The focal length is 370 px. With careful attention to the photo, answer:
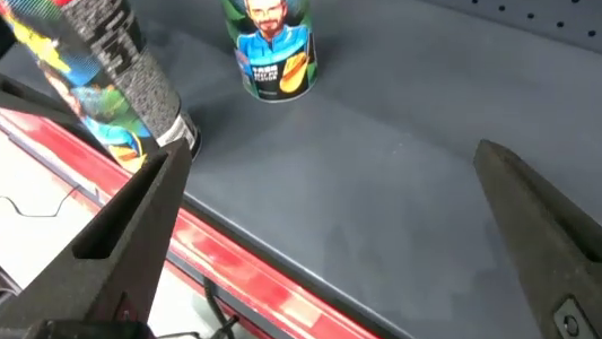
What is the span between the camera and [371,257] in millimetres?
216

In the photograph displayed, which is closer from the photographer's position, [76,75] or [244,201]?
[76,75]

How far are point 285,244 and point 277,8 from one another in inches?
5.96

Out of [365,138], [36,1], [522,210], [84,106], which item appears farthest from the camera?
[365,138]

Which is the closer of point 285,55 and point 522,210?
point 522,210

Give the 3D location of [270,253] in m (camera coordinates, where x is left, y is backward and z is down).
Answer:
(0.018, -0.223, 0.050)

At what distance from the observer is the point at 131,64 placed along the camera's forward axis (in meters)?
0.191

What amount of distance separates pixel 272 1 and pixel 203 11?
0.163 metres

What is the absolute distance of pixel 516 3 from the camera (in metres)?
0.309

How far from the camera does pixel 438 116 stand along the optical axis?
0.270 meters

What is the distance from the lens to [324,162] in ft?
0.836

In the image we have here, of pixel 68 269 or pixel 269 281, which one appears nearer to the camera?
pixel 68 269

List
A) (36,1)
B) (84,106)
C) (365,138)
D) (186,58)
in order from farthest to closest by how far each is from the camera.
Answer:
(186,58) > (365,138) > (84,106) > (36,1)

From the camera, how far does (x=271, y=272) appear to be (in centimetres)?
22.1

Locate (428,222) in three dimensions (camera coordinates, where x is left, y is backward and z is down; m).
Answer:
(-0.078, -0.226, 0.032)

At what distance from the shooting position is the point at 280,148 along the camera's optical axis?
263 mm

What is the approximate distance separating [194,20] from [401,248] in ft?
0.953

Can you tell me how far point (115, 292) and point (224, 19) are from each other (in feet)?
1.108

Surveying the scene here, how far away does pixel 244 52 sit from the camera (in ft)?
0.881

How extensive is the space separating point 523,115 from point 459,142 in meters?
0.056

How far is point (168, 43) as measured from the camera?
347 mm

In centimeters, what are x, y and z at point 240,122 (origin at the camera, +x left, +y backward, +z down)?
(4.6, -28.1, -3.6)

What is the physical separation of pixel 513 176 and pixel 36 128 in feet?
1.208
